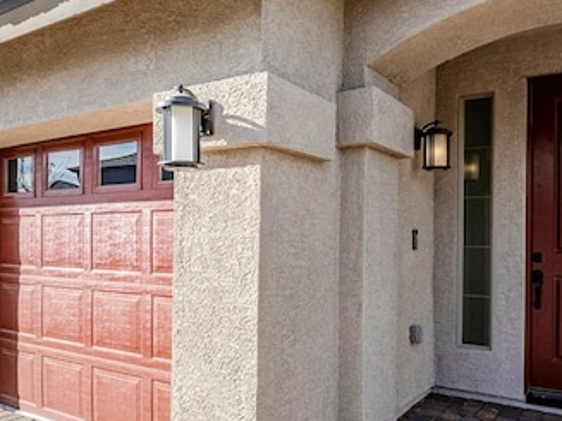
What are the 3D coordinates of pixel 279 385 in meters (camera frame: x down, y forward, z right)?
(1.14, 3.25, -0.02)

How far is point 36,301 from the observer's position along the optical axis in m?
5.11

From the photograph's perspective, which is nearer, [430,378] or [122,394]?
[122,394]

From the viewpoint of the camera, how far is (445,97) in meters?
5.94

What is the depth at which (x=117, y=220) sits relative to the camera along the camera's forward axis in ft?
15.0

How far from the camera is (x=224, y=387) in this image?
3202 millimetres

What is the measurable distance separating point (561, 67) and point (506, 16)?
2015 mm

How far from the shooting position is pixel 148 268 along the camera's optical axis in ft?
14.2

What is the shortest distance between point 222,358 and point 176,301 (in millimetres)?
512

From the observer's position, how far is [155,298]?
428cm

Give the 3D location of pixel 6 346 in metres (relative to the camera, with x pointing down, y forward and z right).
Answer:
(1.50, 5.33, -3.03)

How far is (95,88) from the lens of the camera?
4162mm

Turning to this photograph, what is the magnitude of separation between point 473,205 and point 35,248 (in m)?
4.72

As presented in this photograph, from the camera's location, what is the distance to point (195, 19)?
144 inches

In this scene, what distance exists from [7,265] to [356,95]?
13.5 ft

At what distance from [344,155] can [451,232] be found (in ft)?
7.79

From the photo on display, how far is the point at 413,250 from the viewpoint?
17.3ft

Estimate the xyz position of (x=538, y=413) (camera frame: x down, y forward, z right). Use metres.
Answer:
(2.02, 5.17, 2.54)

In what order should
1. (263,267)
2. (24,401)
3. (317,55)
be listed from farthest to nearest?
1. (24,401)
2. (317,55)
3. (263,267)

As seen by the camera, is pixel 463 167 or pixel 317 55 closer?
pixel 317 55

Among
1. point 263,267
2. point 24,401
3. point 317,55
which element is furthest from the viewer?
point 24,401

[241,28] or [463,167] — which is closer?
[241,28]

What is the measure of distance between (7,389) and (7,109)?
2.99 metres
